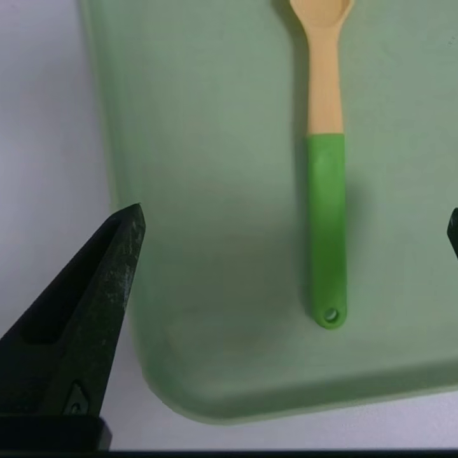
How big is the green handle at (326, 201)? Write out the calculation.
Real size ~ 7.5 cm
Endpoints: (325, 133), (328, 328)
Size in the image = sqrt((328 - 325)**2 + (328 - 133)**2) = 195 px
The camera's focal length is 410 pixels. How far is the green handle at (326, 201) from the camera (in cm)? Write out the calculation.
Distance from the camera = focal length * real size / size in the image = 410 * 7.5 / 195 = 15.8 cm
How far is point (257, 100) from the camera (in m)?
0.167
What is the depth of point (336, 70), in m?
0.155
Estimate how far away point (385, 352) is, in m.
0.171
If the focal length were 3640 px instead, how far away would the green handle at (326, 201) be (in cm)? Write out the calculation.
Distance from the camera = focal length * real size / size in the image = 3640 * 7.5 / 195 = 140.0 cm
